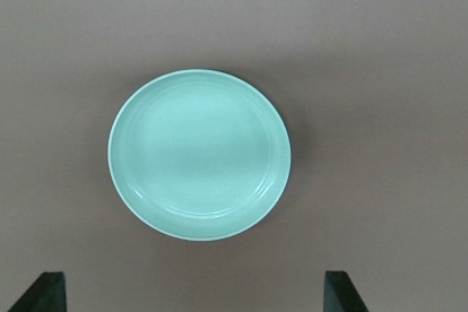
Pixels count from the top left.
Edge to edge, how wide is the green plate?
8 in.
